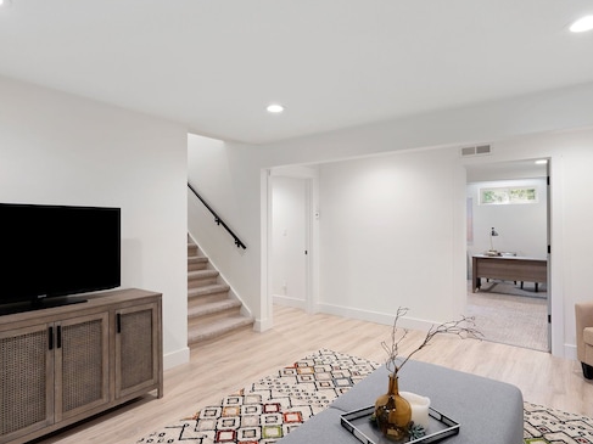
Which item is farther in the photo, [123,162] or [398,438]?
[123,162]

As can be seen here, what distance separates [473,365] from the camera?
3753 mm

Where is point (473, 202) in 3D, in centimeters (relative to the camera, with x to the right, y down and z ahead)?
(410, -46, 895)

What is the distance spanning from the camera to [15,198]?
262 centimetres

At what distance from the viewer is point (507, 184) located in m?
8.54

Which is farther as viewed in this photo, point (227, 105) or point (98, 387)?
point (227, 105)

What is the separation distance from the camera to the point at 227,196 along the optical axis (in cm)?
519

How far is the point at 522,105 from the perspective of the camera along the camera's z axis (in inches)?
122

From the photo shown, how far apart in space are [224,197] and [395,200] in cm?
235

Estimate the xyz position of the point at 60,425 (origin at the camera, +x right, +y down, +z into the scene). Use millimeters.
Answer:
(-1531, 1315, 2394)

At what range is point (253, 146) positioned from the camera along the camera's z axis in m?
4.91

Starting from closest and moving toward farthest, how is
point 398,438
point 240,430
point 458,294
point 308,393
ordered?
point 398,438 < point 240,430 < point 308,393 < point 458,294

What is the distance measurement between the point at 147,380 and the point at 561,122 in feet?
12.4

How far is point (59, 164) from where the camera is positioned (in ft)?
9.43

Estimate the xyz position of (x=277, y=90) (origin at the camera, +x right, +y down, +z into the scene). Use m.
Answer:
(-0.15, -1.03, 2.92)

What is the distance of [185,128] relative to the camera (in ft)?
12.6

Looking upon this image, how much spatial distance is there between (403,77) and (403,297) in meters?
3.23

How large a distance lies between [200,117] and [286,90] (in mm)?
1099

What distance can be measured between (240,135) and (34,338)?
9.46 ft

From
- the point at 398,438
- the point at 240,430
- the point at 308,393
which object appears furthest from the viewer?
the point at 308,393

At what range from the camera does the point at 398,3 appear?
5.83 feet

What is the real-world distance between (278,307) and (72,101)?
4380 millimetres

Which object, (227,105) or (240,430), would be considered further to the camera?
(227,105)
